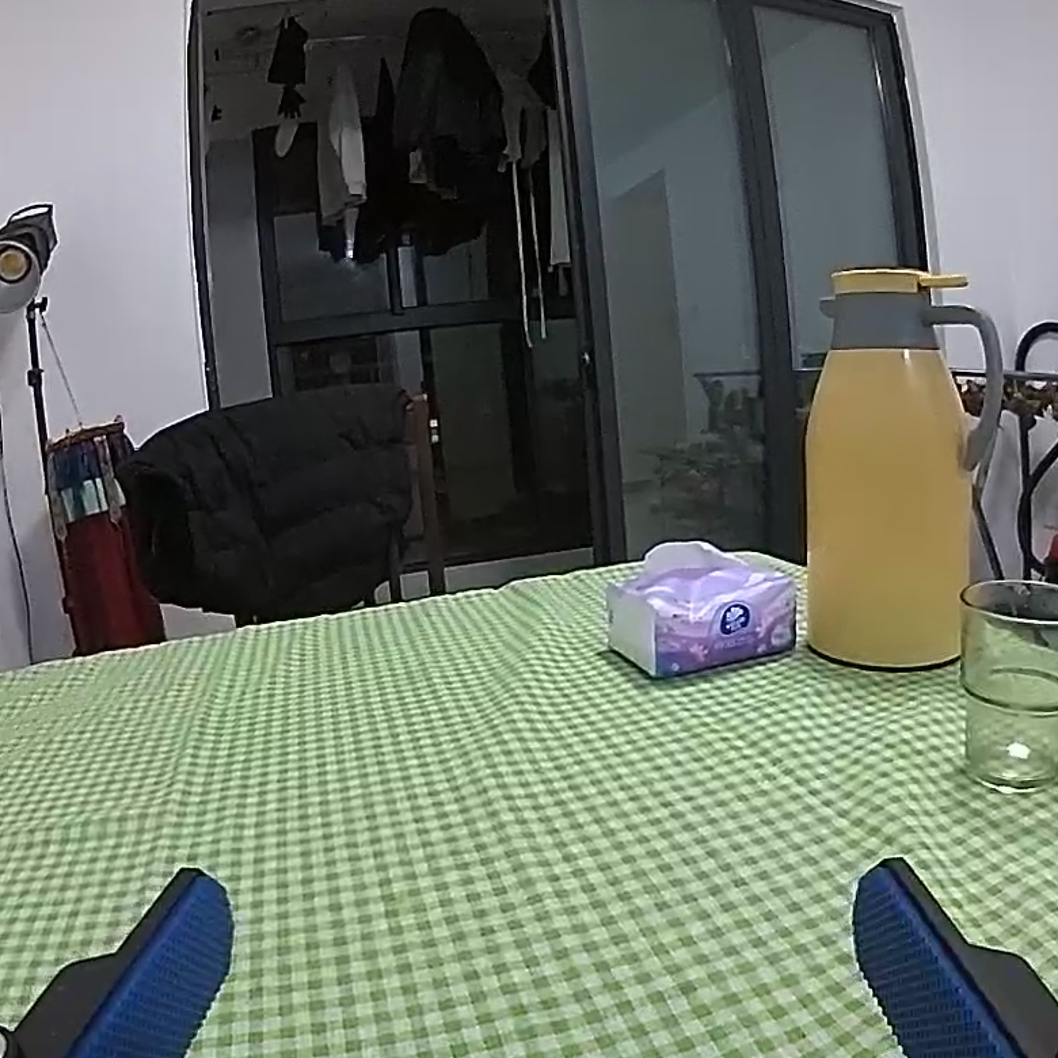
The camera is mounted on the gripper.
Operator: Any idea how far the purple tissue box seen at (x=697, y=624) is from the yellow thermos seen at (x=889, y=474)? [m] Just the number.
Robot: 0.185
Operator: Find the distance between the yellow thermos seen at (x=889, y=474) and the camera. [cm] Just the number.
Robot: 57.3
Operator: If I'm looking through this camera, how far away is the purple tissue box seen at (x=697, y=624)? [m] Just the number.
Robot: 0.625
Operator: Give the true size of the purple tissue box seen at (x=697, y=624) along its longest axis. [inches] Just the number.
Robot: 6.1
